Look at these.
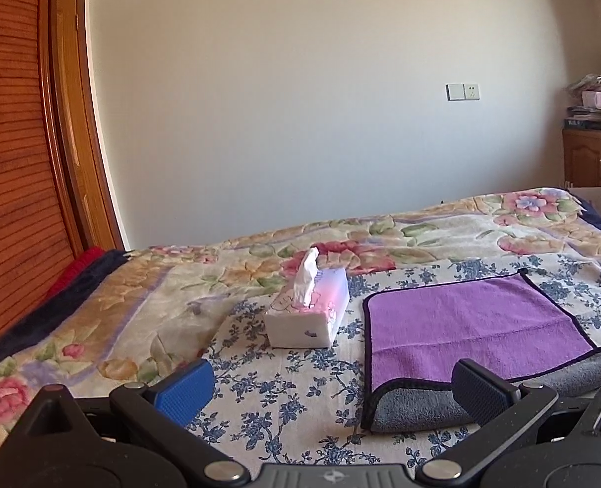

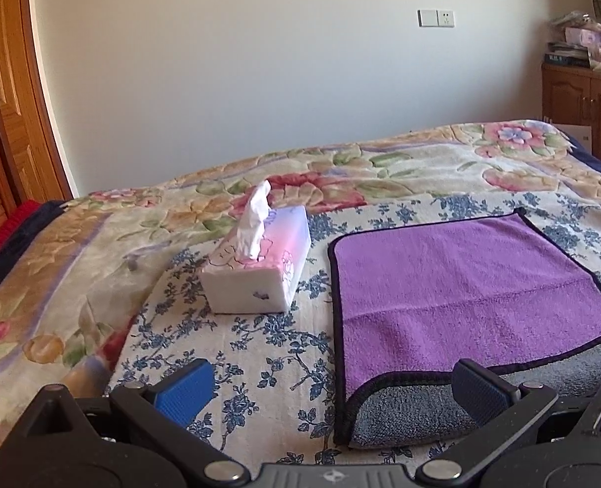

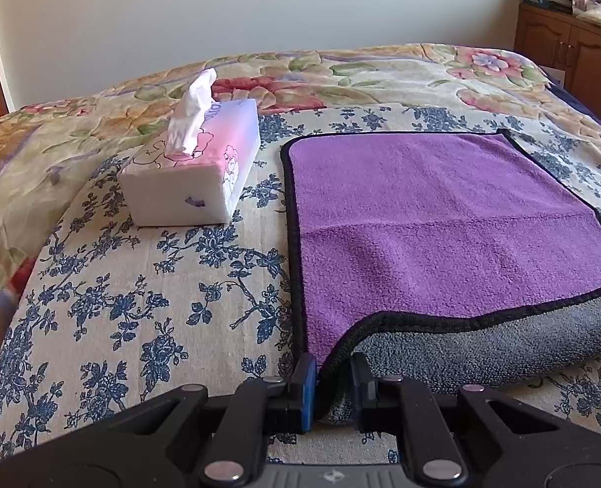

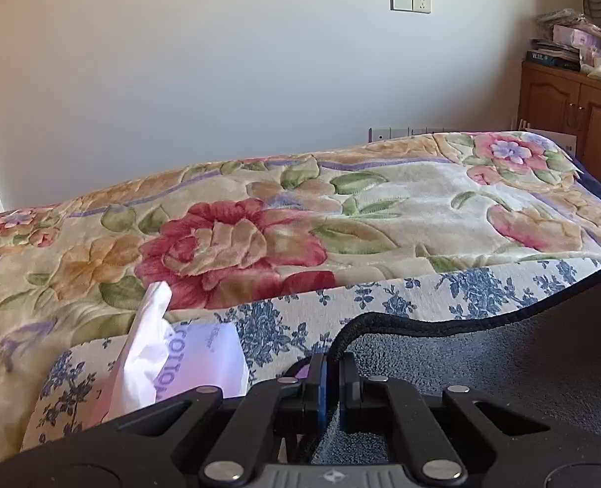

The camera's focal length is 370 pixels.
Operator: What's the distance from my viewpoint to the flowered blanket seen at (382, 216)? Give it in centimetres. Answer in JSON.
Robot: {"estimate_cm": 52.7}
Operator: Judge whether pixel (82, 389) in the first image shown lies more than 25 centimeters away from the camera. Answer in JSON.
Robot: {"estimate": true}
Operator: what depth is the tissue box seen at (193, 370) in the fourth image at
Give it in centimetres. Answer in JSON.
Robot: {"estimate_cm": 21.3}
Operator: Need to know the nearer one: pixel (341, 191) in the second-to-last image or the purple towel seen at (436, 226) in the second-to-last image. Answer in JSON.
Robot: {"estimate": "purple towel seen at (436, 226) in the second-to-last image"}
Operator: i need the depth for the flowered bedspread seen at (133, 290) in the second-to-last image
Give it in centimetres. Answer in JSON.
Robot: {"estimate_cm": 23.3}
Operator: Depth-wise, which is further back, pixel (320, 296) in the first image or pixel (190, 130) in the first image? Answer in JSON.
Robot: {"estimate": "pixel (190, 130) in the first image"}
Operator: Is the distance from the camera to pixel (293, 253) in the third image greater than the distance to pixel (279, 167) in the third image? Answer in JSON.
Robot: {"estimate": false}
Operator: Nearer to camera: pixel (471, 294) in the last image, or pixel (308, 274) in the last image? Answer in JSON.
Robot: {"estimate": "pixel (471, 294) in the last image"}
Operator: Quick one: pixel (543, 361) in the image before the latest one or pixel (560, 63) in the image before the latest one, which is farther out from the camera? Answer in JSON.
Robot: {"estimate": "pixel (560, 63) in the image before the latest one"}
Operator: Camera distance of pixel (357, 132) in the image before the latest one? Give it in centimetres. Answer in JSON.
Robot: {"estimate_cm": 40.3}
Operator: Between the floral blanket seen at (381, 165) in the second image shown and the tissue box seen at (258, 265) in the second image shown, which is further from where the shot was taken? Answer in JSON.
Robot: {"estimate": "floral blanket"}
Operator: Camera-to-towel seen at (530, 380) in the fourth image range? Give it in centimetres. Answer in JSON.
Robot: {"estimate_cm": 16.7}
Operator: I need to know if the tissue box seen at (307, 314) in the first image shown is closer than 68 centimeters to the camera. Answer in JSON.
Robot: {"estimate": true}
